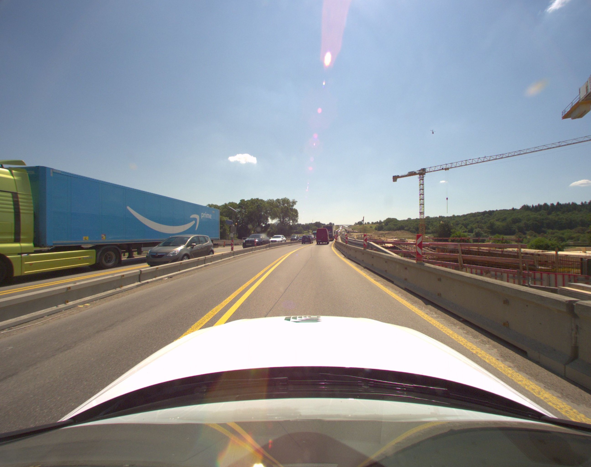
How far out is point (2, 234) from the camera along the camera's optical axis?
6880 millimetres

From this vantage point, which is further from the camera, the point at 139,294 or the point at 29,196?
the point at 29,196

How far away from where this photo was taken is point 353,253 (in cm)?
1261

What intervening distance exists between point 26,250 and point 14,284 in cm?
112

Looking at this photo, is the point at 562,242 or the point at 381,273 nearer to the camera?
the point at 381,273

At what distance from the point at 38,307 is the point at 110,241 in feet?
24.8

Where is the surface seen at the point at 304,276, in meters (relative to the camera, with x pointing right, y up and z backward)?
(0.16, -1.56, -7.91)

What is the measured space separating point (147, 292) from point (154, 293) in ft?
0.67

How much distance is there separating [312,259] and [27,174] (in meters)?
12.6

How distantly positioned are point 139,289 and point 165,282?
101cm

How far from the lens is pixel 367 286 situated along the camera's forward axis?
21.1 feet

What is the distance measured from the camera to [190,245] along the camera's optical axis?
37.0 ft

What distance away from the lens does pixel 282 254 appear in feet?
56.2

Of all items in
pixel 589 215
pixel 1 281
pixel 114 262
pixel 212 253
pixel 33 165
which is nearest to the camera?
pixel 1 281

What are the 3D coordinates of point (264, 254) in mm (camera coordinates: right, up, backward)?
(-2854, -1771, -18023)

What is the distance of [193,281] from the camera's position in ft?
24.1

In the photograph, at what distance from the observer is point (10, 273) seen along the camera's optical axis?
7044 millimetres

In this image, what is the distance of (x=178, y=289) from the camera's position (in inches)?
249

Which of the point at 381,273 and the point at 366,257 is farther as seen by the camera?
the point at 366,257

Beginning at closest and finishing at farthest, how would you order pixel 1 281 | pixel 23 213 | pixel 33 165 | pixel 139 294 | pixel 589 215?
pixel 139 294
pixel 1 281
pixel 23 213
pixel 33 165
pixel 589 215

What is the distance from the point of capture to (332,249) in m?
21.5

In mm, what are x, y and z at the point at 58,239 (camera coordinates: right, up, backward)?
(-9170, -281, -8402)

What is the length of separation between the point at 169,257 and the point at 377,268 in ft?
30.5
